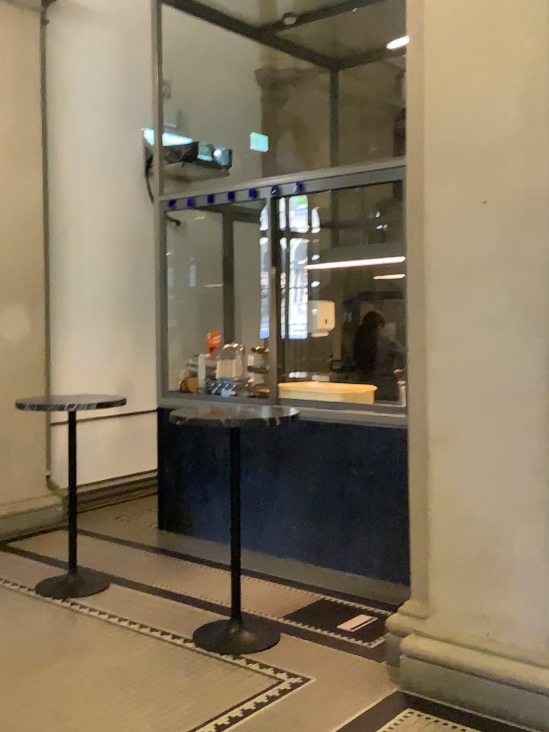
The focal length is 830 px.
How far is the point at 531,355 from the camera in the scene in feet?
10.9

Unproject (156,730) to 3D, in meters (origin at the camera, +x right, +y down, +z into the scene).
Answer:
(-0.45, 1.38, 3.22)

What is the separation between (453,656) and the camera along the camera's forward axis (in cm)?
349

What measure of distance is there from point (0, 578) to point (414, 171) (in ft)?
11.1

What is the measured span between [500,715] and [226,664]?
3.95 ft

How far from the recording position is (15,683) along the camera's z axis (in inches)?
143

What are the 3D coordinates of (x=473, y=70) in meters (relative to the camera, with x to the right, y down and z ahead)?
(0.82, -1.21, 3.39)

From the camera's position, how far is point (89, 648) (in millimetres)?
4012

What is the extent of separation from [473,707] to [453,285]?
170 cm

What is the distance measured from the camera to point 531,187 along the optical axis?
129 inches

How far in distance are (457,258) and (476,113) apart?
594 millimetres

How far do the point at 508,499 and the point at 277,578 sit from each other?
2.03 meters

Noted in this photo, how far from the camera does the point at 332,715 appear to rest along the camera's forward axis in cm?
335

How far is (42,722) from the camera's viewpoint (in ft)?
10.8

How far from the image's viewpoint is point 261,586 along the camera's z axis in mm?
4916

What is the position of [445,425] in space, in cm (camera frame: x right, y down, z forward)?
(72, 25, 353)

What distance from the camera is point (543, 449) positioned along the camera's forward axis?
3336mm
